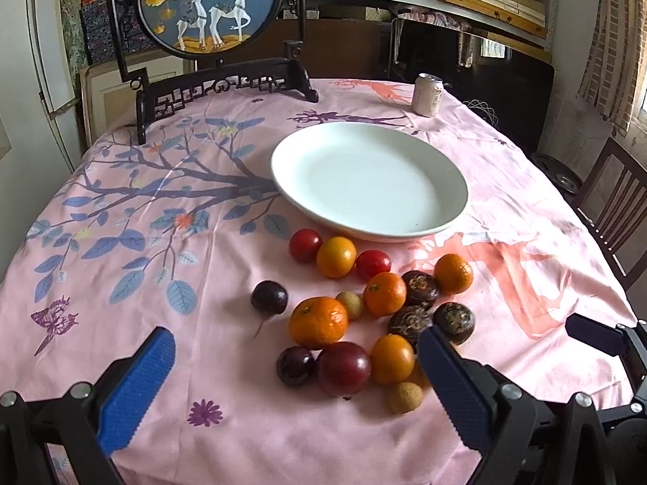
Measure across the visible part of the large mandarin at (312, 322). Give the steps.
True size: about 4.6 cm
Edges: (288, 330), (347, 313)
Size in pixels = sqrt((347 - 288)^2 + (330 - 313)^2) = 61 px
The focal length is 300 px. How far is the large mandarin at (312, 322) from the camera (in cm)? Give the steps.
Depth = focal length * true size / size in pixels = 300 * 4.6 / 61 = 22.6 cm
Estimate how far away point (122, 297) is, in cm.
25.6
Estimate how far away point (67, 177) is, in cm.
119.3
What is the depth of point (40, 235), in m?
0.311
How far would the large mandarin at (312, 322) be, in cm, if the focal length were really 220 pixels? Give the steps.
Depth = focal length * true size / size in pixels = 220 * 4.6 / 61 = 16.6 cm
